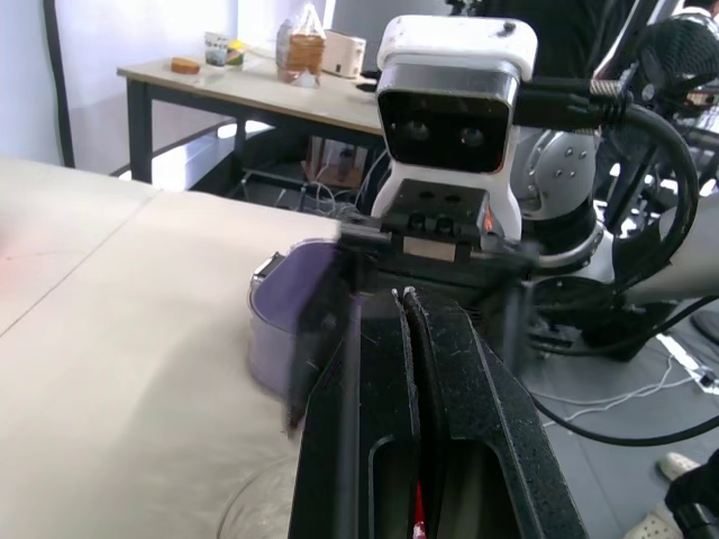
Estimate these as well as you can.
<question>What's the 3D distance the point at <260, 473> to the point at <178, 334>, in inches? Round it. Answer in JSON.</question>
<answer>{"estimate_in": 6}</answer>
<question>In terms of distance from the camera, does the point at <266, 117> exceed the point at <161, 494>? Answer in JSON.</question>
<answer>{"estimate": true}</answer>
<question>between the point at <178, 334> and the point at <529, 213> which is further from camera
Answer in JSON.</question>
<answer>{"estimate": "point at <178, 334>"}</answer>
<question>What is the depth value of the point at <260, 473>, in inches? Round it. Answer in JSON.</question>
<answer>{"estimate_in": 11}</answer>
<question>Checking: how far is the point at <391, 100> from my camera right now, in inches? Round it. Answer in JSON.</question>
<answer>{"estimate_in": 5}</answer>
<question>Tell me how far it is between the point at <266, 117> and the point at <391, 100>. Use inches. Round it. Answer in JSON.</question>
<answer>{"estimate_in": 41}</answer>
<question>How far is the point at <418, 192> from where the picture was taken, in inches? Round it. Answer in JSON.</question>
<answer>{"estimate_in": 7}</answer>
